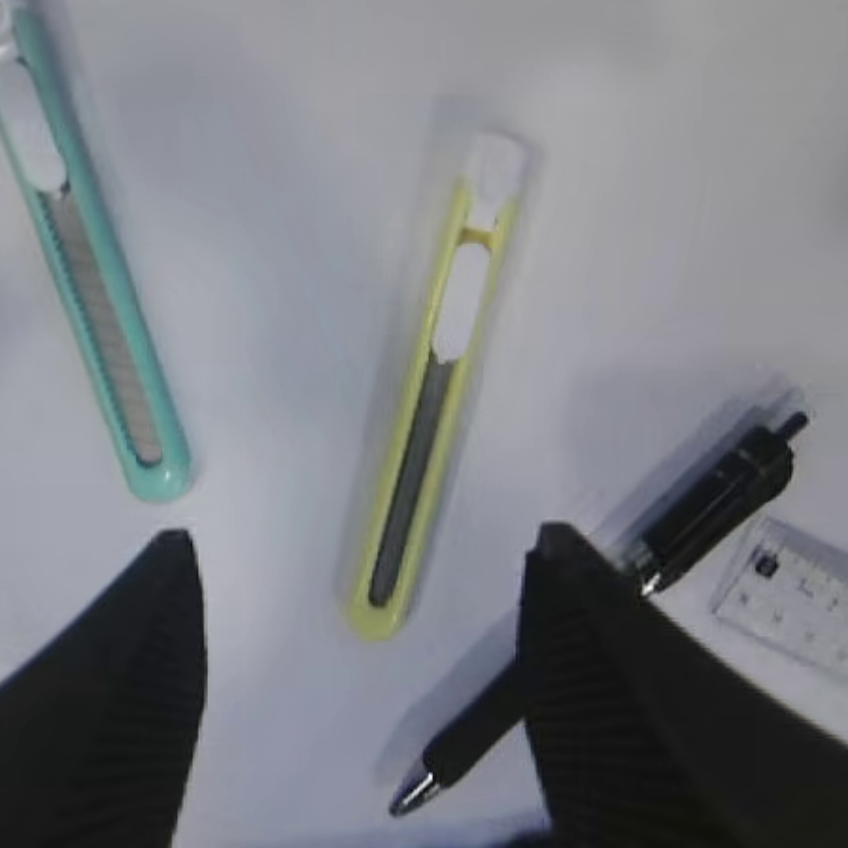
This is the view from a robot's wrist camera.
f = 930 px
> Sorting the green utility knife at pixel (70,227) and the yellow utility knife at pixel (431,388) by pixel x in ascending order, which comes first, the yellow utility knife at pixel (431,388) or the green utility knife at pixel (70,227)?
the green utility knife
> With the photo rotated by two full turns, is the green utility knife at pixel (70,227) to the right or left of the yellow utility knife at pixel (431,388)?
left
